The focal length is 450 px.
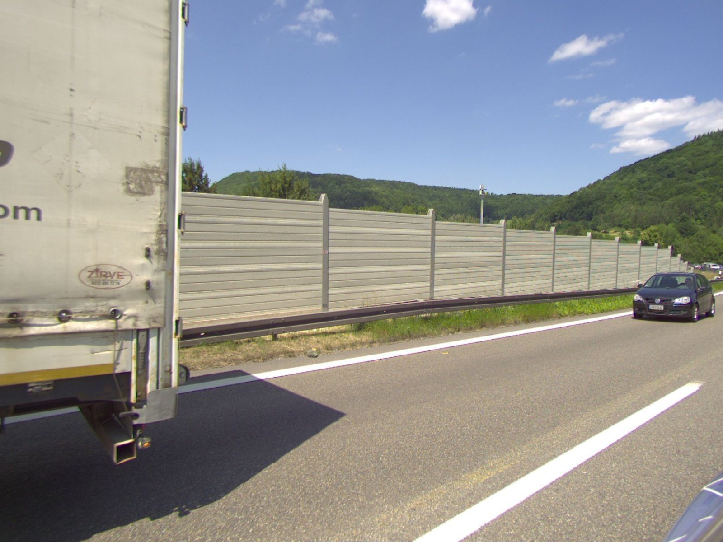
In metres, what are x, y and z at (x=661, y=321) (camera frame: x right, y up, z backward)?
(8.65, -1.40, -13.01)

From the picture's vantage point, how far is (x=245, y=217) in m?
9.64

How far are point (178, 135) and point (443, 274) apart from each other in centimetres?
1200

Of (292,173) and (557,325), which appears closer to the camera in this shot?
(557,325)

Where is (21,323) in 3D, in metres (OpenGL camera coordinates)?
(-1.62, -0.24, -2.12)

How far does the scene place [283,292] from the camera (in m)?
10.4

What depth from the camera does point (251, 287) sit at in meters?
9.85

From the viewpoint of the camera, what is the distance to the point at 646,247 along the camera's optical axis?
27.5m

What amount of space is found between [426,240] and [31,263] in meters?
11.8

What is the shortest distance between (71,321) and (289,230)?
26.8ft

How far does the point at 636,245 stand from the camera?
85.7 ft

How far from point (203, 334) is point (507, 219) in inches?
480

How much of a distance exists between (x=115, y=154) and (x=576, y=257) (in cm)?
2115

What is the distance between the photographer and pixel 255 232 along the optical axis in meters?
9.82

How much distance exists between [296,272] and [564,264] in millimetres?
13705

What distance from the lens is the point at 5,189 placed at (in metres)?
2.09

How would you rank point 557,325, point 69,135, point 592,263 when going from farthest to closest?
point 592,263, point 557,325, point 69,135

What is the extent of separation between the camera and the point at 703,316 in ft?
46.9

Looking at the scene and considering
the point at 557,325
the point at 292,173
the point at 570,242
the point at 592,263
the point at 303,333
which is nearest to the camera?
the point at 303,333

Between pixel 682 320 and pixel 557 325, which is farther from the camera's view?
pixel 682 320

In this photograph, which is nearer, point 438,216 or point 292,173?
point 438,216

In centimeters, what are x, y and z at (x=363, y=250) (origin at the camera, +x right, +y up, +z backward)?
(7, 51, -1182)

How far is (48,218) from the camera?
2.20 m
